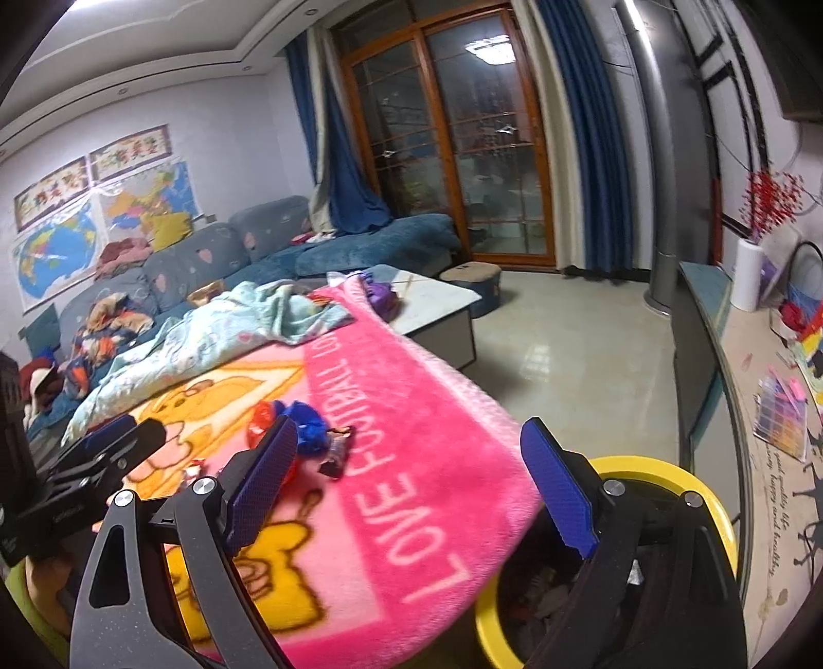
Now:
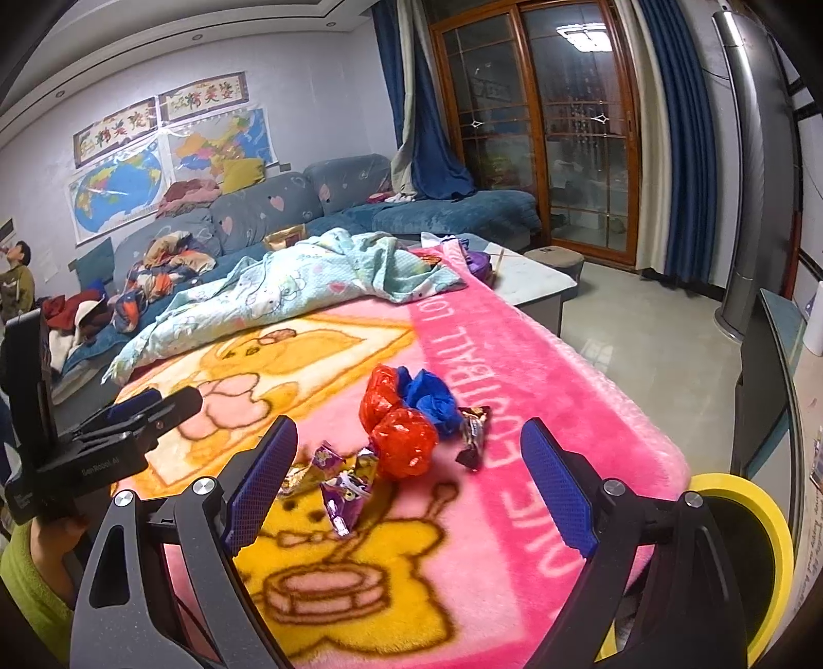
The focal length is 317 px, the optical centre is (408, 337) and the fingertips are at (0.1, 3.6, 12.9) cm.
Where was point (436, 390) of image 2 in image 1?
[307, 416]
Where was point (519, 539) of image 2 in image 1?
[370, 533]
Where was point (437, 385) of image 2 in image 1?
[308, 412]
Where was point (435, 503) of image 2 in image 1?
[304, 507]
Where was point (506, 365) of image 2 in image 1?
[376, 387]
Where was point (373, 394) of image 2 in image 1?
[251, 425]
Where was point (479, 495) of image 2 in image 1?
[339, 498]
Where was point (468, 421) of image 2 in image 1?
[332, 439]
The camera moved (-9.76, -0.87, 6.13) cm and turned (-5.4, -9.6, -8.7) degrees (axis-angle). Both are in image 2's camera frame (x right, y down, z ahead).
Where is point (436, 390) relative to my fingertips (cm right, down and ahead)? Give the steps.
Same point in image 1: (307, 416)
Lens distortion: too large to triangulate
Depth by eye: about 31.8 cm
Right of the camera = (x - centre x) * depth / focal length = (436 - 408) * 31.8 / 317 = 2.8 cm
Down from the camera = (y - centre y) * depth / focal length = (390 - 337) * 31.8 / 317 = 5.3 cm
Offset = (right, down, depth) - fingertips = (2.8, 5.3, 31.8) - (0.1, 3.6, 12.9) = (2.7, 1.7, 18.9) cm
Between the fingers? no
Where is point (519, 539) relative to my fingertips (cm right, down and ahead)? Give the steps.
Same point in image 1: (370, 533)
Lens distortion: too large to triangulate
Depth by eye: about 18.8 cm
Right of the camera: about 8.2 cm
Down from the camera: about 14.9 cm
Offset = (right, down, depth) - fingertips = (8.2, 14.9, 18.8) - (0.1, 3.6, 12.9) = (8.1, 11.3, 5.9) cm
Between the fingers? no
